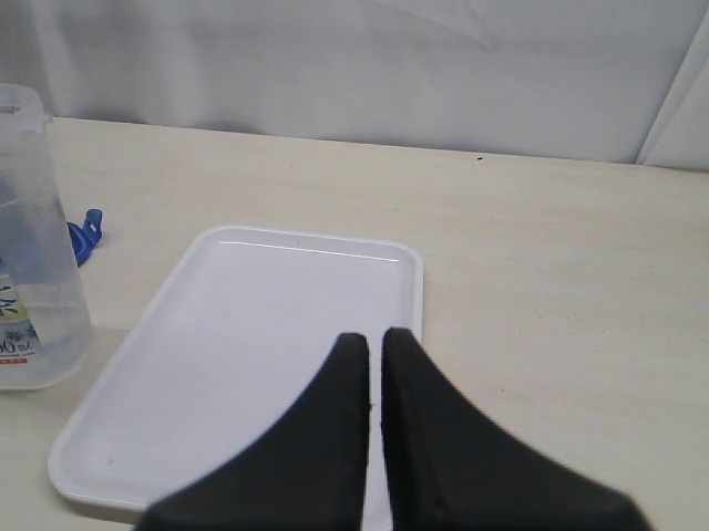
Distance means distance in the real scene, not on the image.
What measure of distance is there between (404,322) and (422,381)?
33.4 cm

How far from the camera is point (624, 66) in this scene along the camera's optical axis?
24.05 inches

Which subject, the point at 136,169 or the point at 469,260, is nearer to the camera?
the point at 469,260

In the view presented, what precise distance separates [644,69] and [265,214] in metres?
0.445

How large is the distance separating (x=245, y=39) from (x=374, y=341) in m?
0.420

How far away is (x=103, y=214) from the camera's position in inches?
21.34

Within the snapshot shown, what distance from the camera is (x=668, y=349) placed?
41.9cm

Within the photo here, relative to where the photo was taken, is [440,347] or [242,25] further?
[242,25]

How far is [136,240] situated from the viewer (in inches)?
19.89

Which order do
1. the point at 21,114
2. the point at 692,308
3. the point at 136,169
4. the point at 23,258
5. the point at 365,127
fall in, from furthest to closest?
the point at 365,127, the point at 136,169, the point at 692,308, the point at 23,258, the point at 21,114

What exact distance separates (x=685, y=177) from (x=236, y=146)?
553 millimetres

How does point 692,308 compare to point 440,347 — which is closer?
point 440,347

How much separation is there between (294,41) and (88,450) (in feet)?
1.601

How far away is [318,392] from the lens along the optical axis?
0.287ft

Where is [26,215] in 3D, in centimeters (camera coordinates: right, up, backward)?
(-17.8, 1.6, -29.9)

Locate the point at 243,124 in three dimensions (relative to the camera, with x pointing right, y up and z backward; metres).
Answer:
(-0.145, 0.158, -0.722)

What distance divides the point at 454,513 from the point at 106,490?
0.996 ft

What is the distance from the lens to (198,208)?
1.836ft

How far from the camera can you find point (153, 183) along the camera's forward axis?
0.600 metres

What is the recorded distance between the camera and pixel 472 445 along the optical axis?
0.070 m

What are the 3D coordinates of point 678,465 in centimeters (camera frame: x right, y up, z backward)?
(19.7, -13.4, -33.4)

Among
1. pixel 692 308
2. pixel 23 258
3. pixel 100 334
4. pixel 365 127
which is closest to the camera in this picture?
pixel 23 258

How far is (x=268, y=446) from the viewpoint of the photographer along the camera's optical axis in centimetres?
7.1
